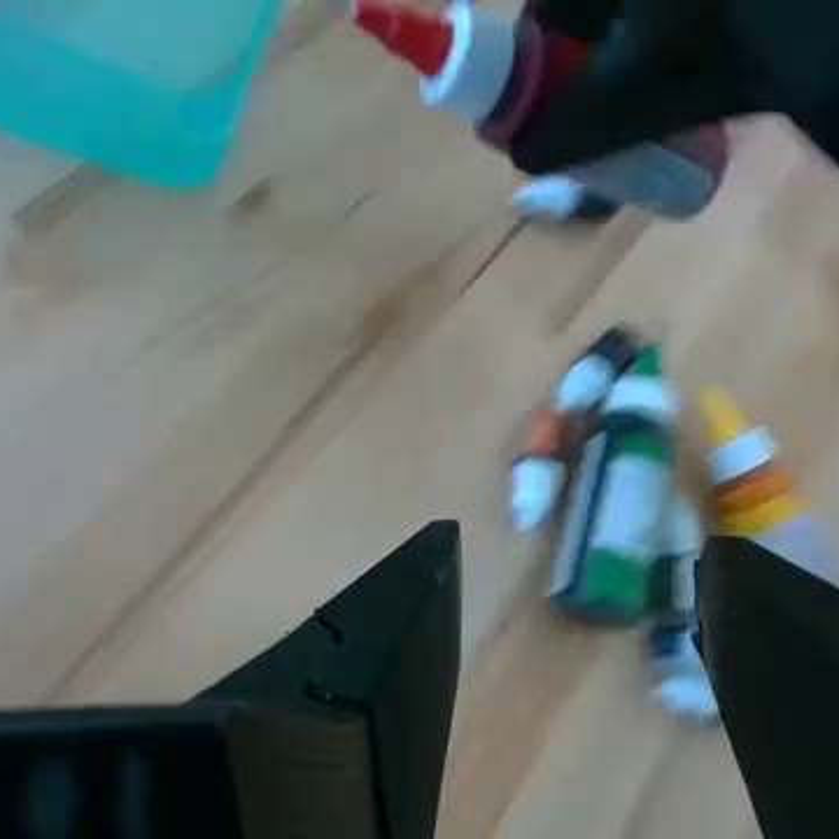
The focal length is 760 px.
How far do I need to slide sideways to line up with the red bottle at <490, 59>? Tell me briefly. Estimate: 1.8 cm to the left.
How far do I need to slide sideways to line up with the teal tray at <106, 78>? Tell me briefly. Estimate: 13.4 cm to the left.
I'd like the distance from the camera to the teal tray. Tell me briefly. Its depth is about 22.3 cm.
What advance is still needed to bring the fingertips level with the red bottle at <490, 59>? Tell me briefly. 11.1 cm in the pointing direction.
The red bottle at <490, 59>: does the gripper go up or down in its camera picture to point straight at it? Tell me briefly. Move the hand up.
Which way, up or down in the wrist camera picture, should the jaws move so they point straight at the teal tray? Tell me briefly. Move up in the image.
